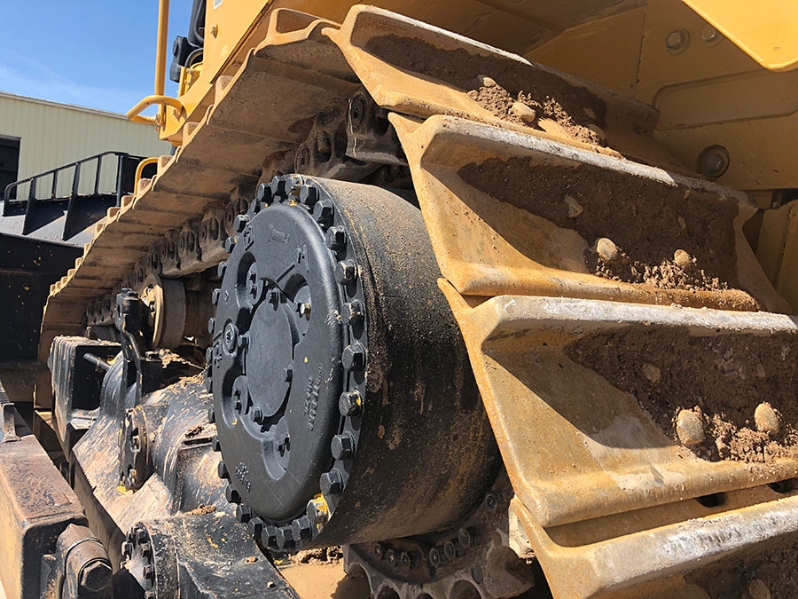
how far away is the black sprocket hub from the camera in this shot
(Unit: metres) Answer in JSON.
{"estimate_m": 1.57}

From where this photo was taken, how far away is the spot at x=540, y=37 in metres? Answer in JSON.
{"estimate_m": 2.18}

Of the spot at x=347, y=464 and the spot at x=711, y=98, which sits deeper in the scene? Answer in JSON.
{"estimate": "spot at x=711, y=98"}

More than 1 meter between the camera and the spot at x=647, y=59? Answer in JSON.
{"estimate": true}

